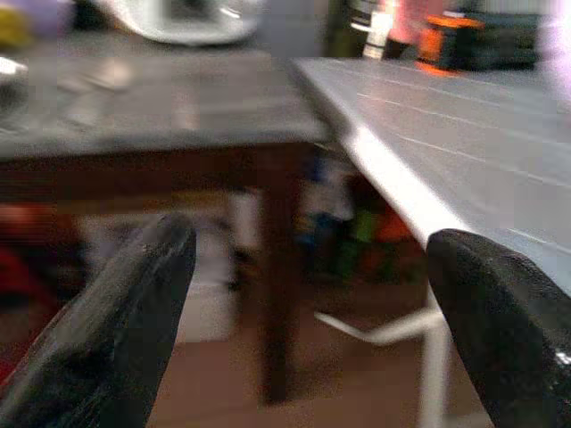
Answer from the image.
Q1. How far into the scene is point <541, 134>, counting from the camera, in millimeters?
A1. Measured from the camera, point <541, 134> is 427 mm away.

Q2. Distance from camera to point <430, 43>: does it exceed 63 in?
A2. nope

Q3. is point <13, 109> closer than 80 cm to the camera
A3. yep

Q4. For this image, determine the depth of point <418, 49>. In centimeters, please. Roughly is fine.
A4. The camera is separated from point <418, 49> by 71 cm.

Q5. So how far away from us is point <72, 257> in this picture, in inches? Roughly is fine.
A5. In camera coordinates, point <72, 257> has a depth of 39 in.

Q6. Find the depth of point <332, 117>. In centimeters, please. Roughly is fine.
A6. Point <332, 117> lies at roughly 53 cm from the camera.

